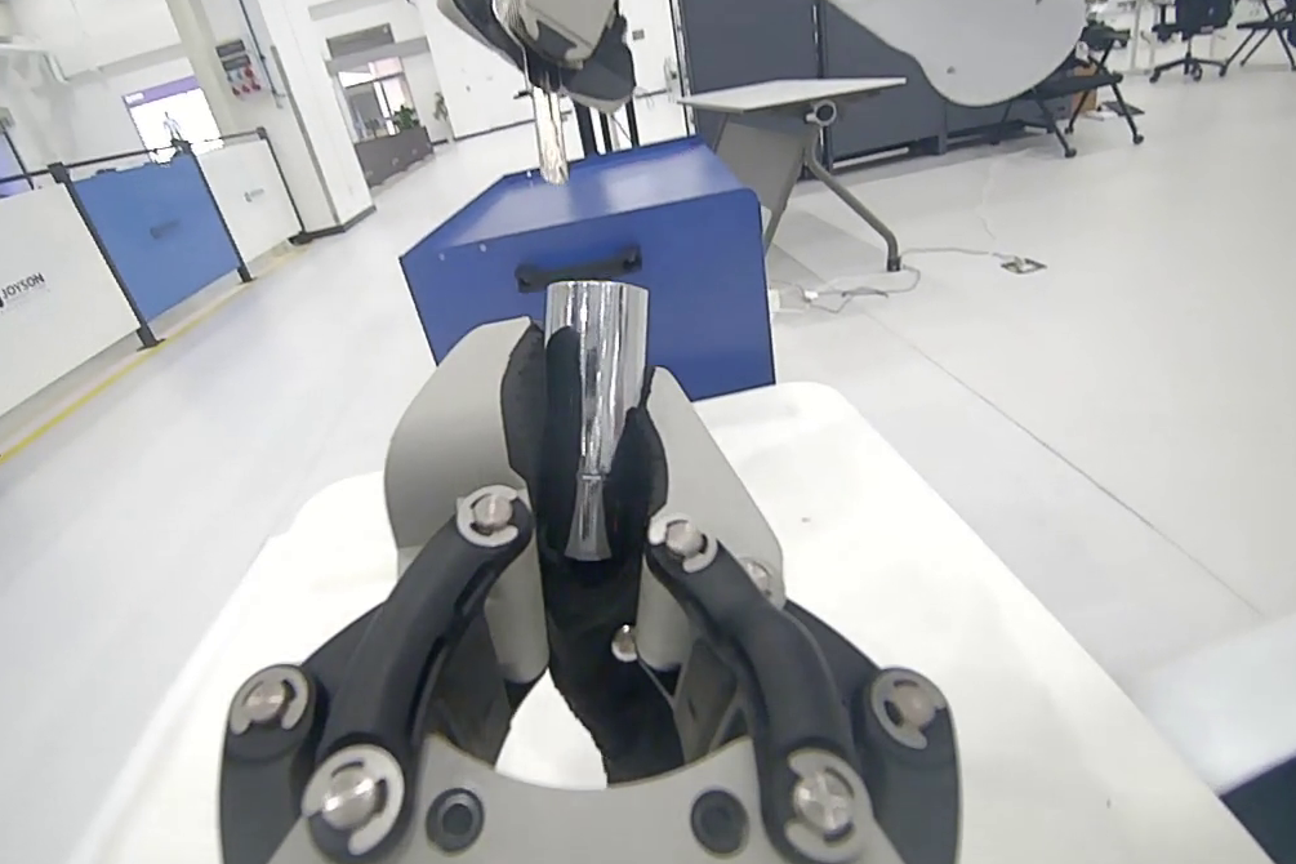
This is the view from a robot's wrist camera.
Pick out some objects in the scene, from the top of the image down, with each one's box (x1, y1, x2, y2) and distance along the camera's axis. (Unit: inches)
- dark gray partition panel: [819, 0, 945, 165]; 155.4 in
- gray folding table: [680, 77, 905, 272]; 101.2 in
- dark gray partition panel: [945, 102, 1006, 137]; 156.8 in
- blue box: [401, 138, 775, 400]; 26.2 in
- clear glass tube: [544, 280, 649, 560]; 4.5 in

